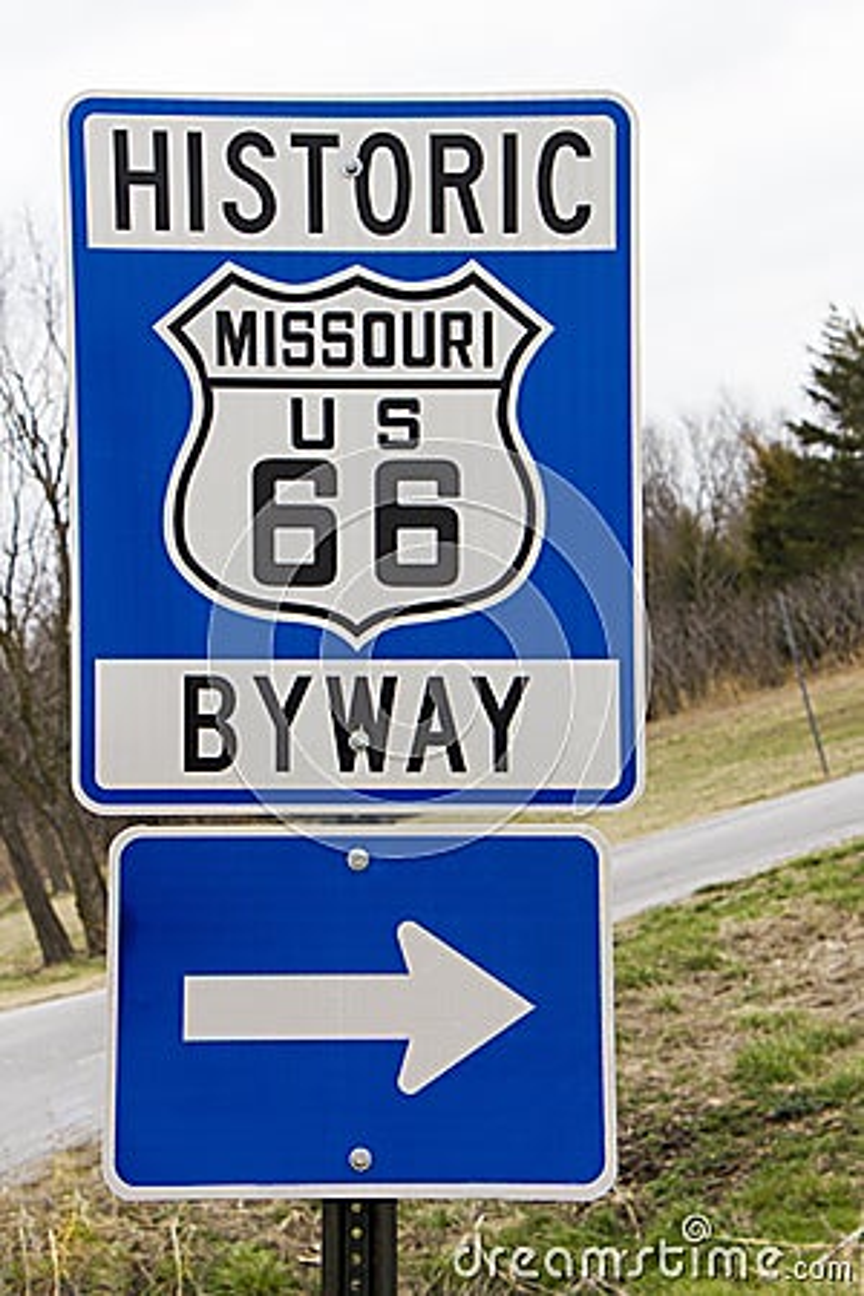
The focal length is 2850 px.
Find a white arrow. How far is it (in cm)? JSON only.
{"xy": [367, 1006], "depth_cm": 306.3}
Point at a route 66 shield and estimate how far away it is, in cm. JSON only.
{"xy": [355, 447], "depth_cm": 308.4}
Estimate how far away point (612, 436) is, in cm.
308.8
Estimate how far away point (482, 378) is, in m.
3.096
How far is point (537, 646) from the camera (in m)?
3.082
